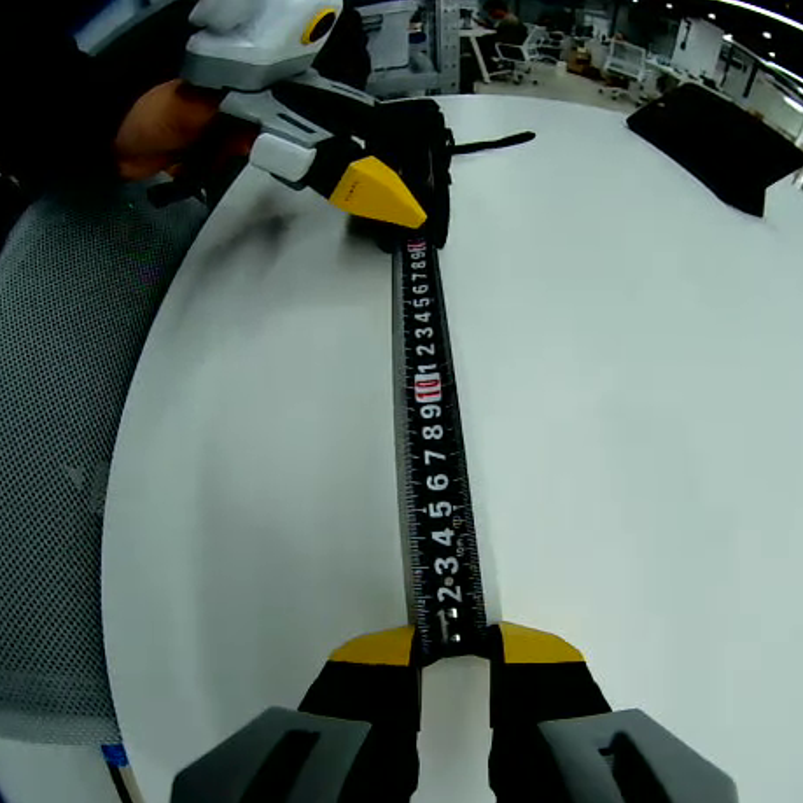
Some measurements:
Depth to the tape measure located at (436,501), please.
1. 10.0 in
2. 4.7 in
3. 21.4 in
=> 2. 4.7 in
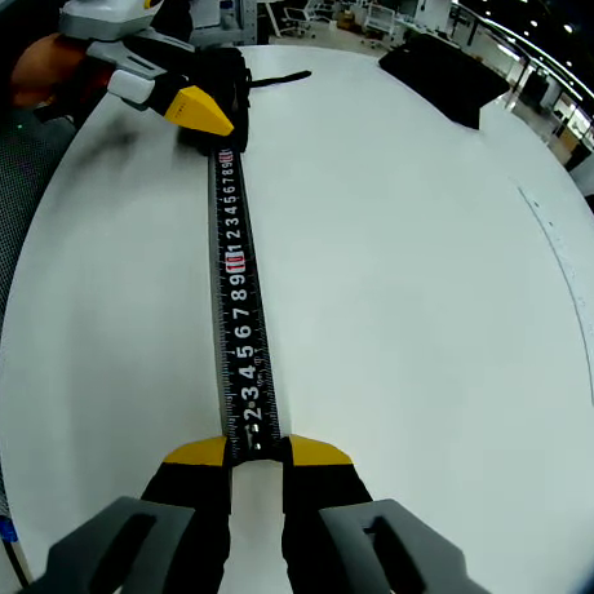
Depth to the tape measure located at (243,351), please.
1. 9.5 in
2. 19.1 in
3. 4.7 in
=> 3. 4.7 in
